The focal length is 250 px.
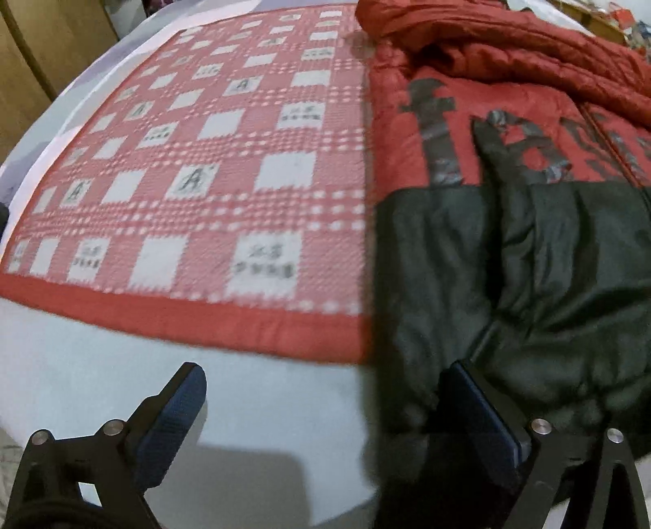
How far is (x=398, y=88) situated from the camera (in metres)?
0.17

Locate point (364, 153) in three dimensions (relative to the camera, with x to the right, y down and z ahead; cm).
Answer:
(3.1, -8.3, 17.7)

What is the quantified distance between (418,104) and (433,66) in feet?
0.30

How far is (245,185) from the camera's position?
173mm

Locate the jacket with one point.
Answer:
[529,252]

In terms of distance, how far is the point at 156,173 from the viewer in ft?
0.62

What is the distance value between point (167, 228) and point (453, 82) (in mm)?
267

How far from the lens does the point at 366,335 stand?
0.419 feet

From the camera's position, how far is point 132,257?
154 millimetres

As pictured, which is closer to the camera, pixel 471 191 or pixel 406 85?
pixel 471 191

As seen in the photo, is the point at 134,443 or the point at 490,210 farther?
the point at 490,210

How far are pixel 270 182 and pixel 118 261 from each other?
12.9 centimetres

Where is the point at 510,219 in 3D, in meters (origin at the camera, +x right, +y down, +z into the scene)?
(0.093, -0.023, 0.103)

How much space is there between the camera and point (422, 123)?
144mm

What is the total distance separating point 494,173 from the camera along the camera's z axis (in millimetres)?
118

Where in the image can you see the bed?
[203, 162]

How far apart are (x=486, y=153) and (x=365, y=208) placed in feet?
0.28

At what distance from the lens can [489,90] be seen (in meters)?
0.16
